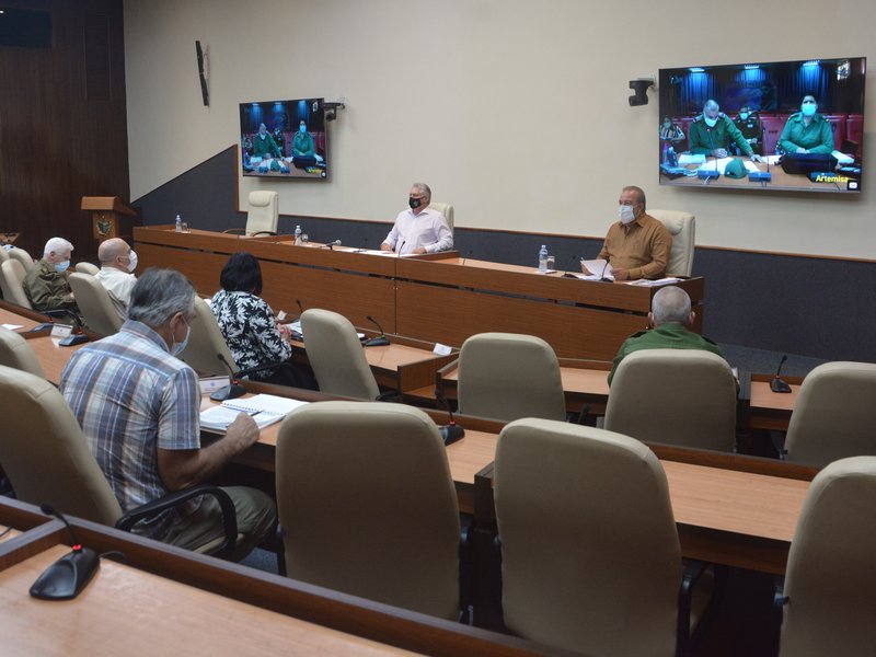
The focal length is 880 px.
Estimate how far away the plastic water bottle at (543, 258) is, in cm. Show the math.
Opposite edges: (543, 244), (542, 272)
Real size ≈ 19.4 cm
Size in pixels = √((543 - 542)² + (272 - 244)²) = 28 px
Depth = focal length · real size / size in pixels = 880 · 19.4 / 28 = 609.7 cm
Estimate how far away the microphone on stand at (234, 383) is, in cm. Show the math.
Opposite edges: (220, 353), (220, 400)
Real size ≈ 17.8 cm
Size in pixels = 400 - 353 = 47 px
Depth = focal length · real size / size in pixels = 880 · 17.8 / 47 = 333.3 cm
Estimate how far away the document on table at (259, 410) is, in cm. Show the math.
Opposite edges: (200, 412), (305, 404)
Real size ≈ 37.0 cm
Size in pixels = √((305 - 200)² + (412 - 404)²) = 105 px
Depth = focal length · real size / size in pixels = 880 · 37.0 / 105 = 310.1 cm
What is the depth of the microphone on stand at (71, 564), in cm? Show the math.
Opposite edges: (50, 505), (50, 601)
Real size ≈ 18.0 cm
Size in pixels = 601 - 505 = 96 px
Depth = focal length · real size / size in pixels = 880 · 18.0 / 96 = 165.0 cm
